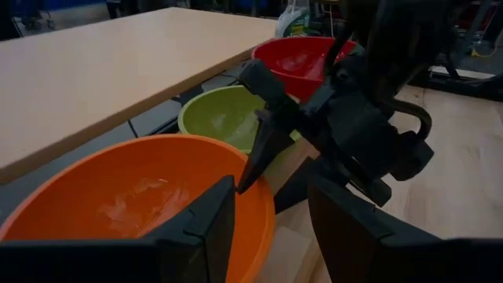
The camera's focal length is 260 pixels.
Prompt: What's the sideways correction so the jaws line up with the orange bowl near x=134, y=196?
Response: left by 148 mm

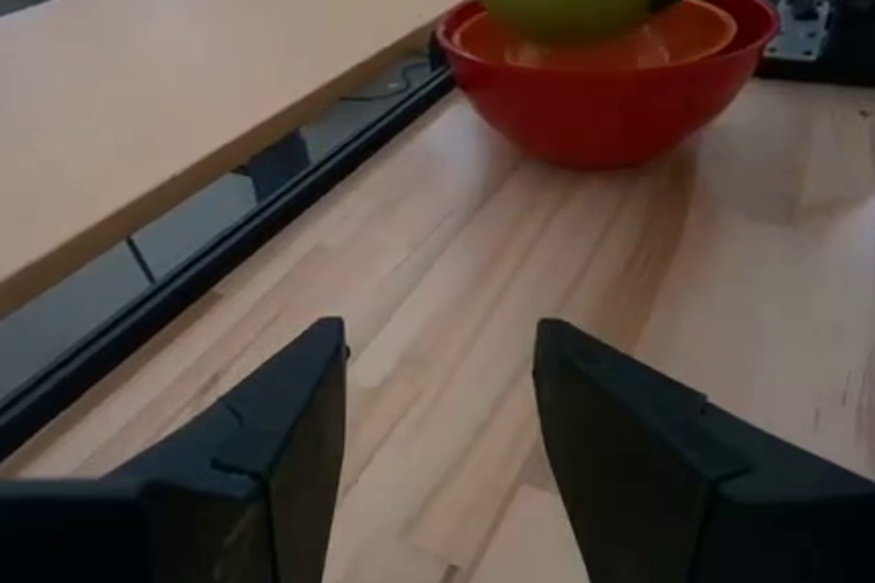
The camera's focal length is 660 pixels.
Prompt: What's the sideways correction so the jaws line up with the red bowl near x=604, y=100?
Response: right by 133 mm

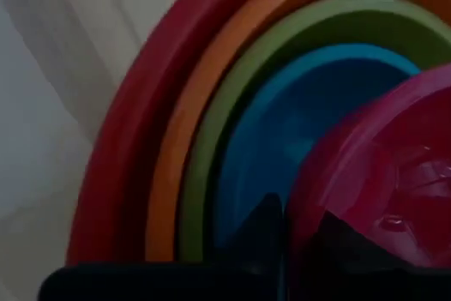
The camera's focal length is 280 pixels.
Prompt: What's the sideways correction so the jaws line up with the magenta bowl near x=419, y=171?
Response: right by 70 mm

